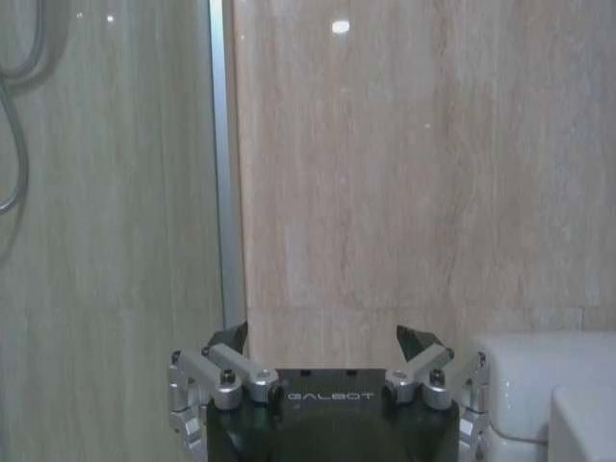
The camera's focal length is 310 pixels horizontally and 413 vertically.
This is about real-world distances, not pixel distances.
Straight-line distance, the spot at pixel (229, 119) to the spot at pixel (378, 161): 257mm.
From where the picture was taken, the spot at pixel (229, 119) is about 515mm away.
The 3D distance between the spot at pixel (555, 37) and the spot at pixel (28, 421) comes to 1077mm.
